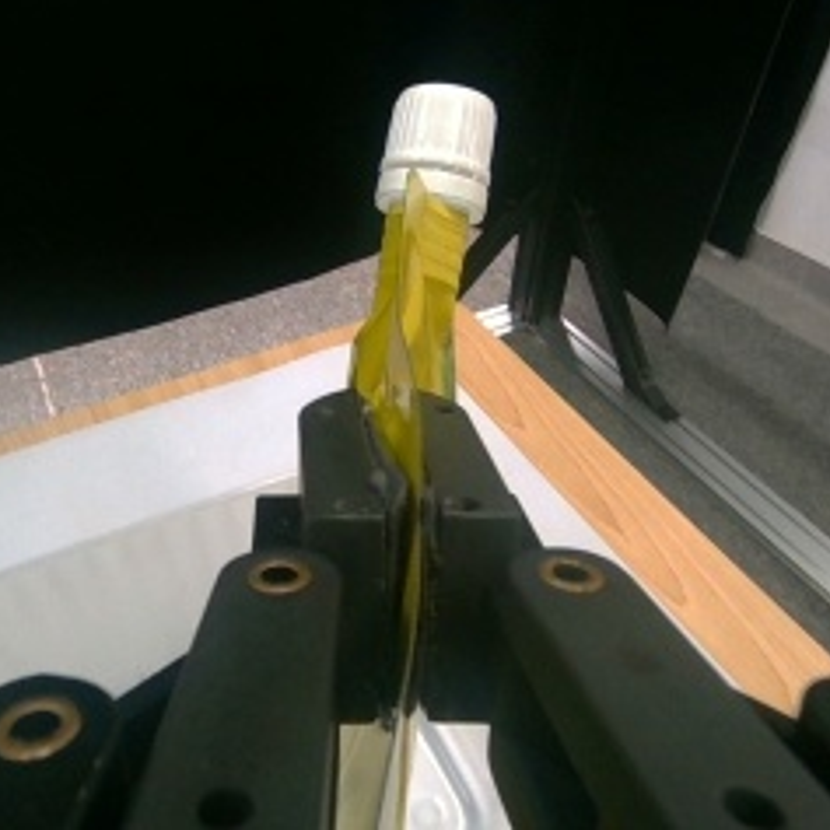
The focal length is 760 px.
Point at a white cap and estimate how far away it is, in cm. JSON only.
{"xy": [443, 124], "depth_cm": 12.5}
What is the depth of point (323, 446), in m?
0.093
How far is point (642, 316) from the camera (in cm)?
154.9
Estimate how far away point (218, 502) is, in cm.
31.0
